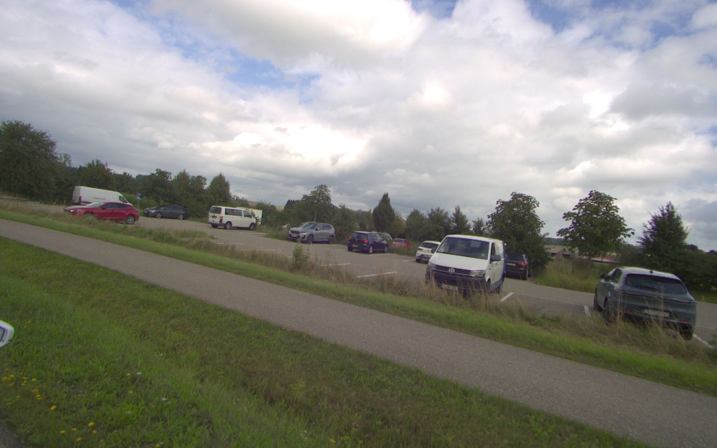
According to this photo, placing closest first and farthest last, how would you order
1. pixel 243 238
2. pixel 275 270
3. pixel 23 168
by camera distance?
pixel 275 270 → pixel 243 238 → pixel 23 168

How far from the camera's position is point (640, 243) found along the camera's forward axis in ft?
93.7

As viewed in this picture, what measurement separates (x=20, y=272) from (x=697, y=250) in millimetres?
36542

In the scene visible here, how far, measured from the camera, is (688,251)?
25.9 metres

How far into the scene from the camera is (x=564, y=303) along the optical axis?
1306 centimetres

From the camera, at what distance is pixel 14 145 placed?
37.6 meters

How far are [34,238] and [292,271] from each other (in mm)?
8869

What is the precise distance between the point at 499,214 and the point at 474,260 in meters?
16.9

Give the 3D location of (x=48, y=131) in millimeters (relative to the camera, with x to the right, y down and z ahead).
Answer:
(-35868, -11393, 42400)

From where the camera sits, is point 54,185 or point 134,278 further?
point 54,185

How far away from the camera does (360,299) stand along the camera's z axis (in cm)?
902

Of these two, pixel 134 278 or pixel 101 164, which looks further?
pixel 101 164

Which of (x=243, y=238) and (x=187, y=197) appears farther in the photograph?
(x=187, y=197)

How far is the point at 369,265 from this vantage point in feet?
59.7

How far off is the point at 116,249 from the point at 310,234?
16186 mm

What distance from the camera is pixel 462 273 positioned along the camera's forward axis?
35.3ft

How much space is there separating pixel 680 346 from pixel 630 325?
97 cm

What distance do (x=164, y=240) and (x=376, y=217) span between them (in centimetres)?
3033

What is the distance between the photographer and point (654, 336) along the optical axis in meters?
8.36

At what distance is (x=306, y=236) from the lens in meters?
27.4

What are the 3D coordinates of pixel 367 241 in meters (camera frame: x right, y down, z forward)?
(0.50, 0.49, 25.22)

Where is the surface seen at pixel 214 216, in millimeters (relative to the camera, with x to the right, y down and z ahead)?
(-12907, -1521, 32763)

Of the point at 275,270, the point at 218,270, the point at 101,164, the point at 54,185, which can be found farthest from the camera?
the point at 101,164
